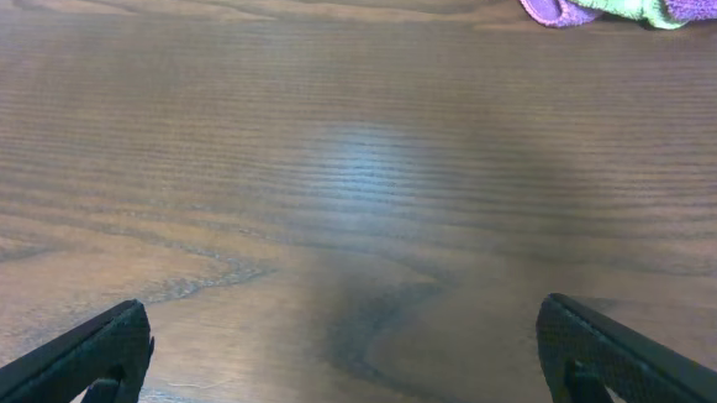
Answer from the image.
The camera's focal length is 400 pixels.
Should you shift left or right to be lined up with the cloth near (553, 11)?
Right
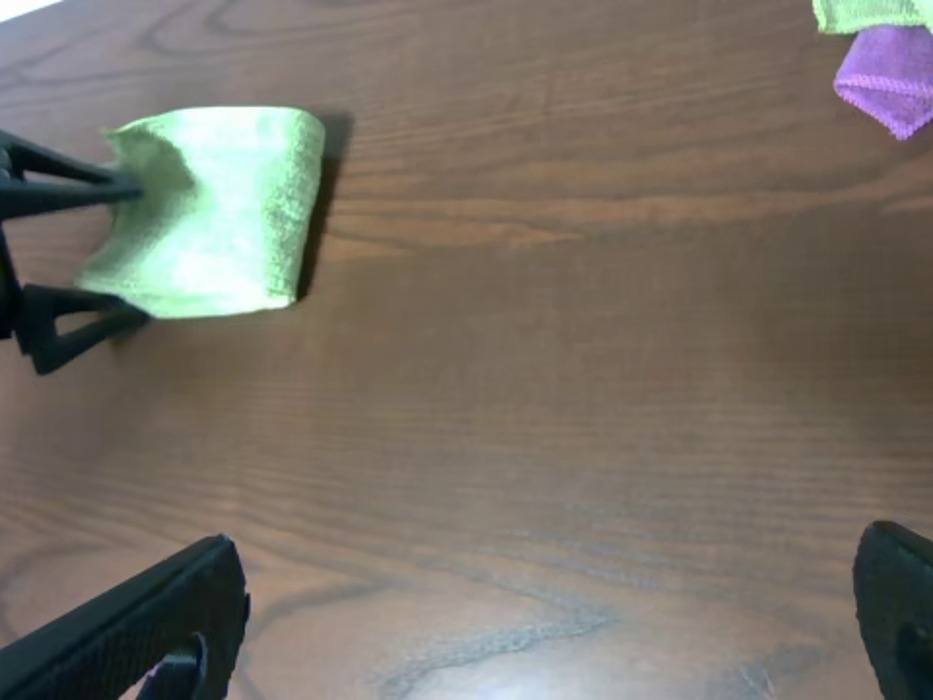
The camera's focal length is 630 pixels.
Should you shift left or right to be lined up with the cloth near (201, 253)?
Left
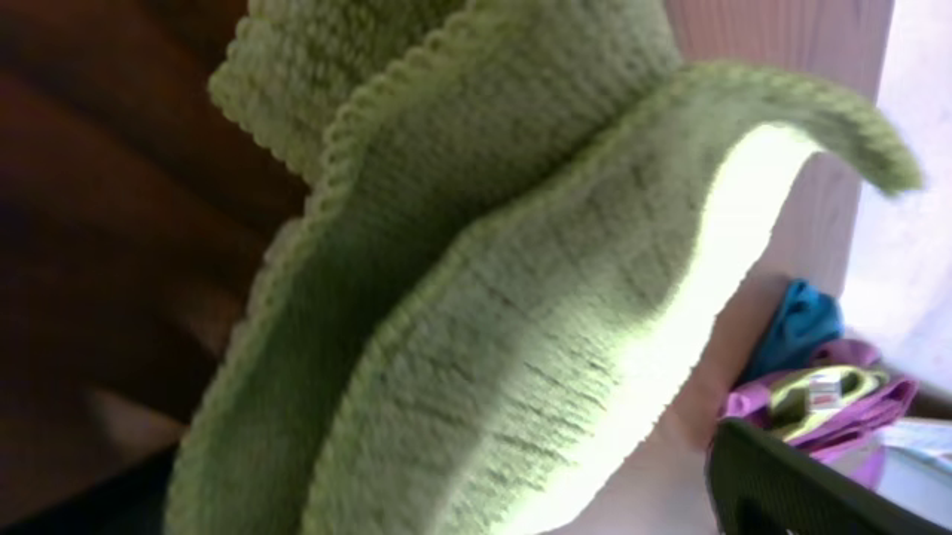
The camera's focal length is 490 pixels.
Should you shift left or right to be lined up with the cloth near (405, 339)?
Left
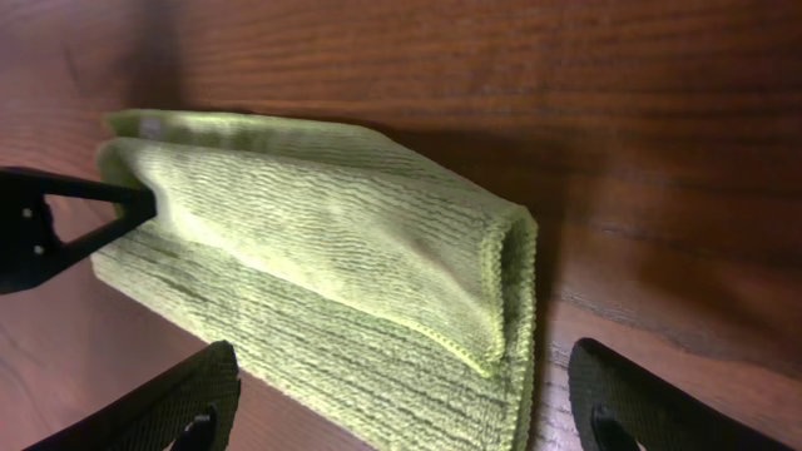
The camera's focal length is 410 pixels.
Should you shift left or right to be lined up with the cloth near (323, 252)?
Left
